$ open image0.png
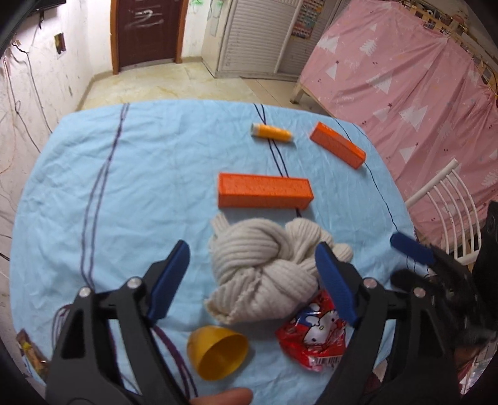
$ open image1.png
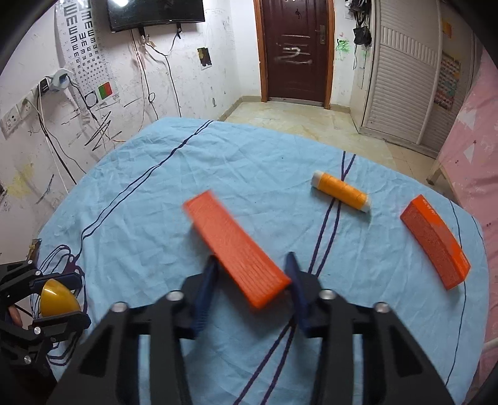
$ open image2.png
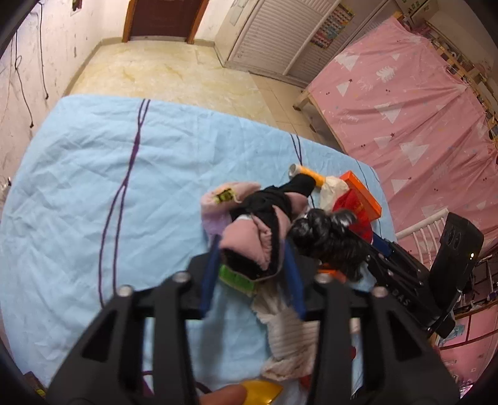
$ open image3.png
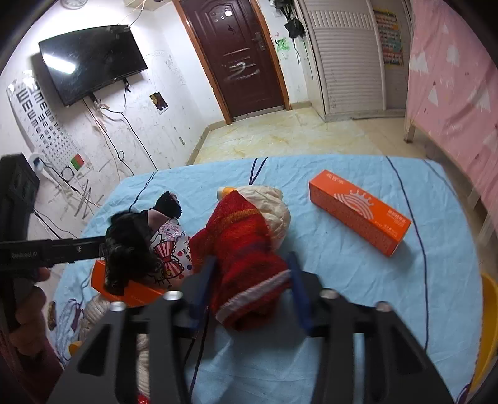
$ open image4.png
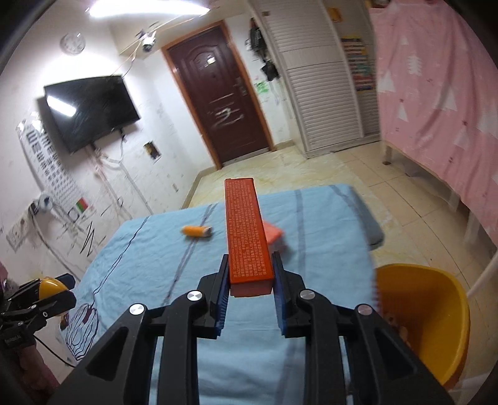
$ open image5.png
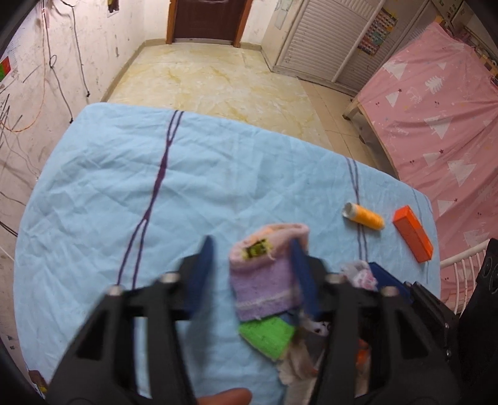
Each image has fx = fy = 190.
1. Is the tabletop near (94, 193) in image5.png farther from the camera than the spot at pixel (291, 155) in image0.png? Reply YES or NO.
NO.
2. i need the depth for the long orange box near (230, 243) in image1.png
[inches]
4.3 inches.
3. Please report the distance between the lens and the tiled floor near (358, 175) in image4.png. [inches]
58.9 inches.
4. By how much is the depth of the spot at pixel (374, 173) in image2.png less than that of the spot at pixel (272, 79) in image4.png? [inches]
50.0 inches.
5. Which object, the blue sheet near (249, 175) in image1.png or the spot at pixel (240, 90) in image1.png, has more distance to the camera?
The spot at pixel (240, 90) in image1.png.
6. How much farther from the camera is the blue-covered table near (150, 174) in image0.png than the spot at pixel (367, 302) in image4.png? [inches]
1.5 inches.
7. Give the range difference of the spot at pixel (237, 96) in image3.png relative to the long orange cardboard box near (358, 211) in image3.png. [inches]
79.7 inches.
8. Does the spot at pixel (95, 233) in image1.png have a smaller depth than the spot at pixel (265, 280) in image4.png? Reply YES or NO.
NO.
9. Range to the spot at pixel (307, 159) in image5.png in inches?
7.5 inches.
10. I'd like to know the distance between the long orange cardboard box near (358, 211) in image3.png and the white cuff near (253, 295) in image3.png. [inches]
3.8 inches.
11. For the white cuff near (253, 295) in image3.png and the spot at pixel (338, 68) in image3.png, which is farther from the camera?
The spot at pixel (338, 68) in image3.png.
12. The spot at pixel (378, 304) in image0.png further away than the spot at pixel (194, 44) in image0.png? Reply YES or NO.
NO.
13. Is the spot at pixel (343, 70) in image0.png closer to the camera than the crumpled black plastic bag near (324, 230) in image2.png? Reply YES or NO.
NO.
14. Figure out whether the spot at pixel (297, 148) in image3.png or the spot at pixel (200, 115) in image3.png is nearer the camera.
The spot at pixel (297, 148) in image3.png.
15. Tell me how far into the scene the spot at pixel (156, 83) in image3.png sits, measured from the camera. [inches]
53.1 inches.
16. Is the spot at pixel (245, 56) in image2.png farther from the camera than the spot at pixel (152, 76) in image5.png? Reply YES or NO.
YES.
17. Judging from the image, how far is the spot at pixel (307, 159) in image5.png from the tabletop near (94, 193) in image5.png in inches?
8.0 inches.
